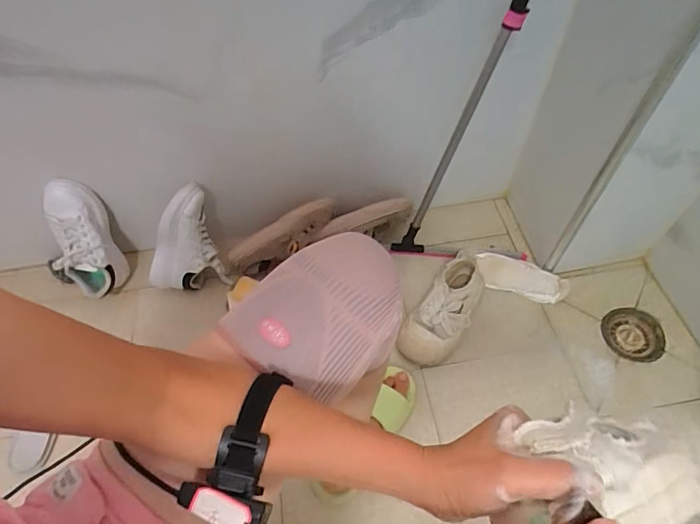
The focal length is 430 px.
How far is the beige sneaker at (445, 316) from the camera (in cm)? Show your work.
Edges: (475, 257), (407, 359)
Real span across the line of sight ≈ 25.6 cm
Span in the image = sqrt((475 - 407)^2 + (359 - 257)^2) = 123 px
Depth = focal length * real span / span in the image = 430 * 25.6 / 123 = 89.5 cm
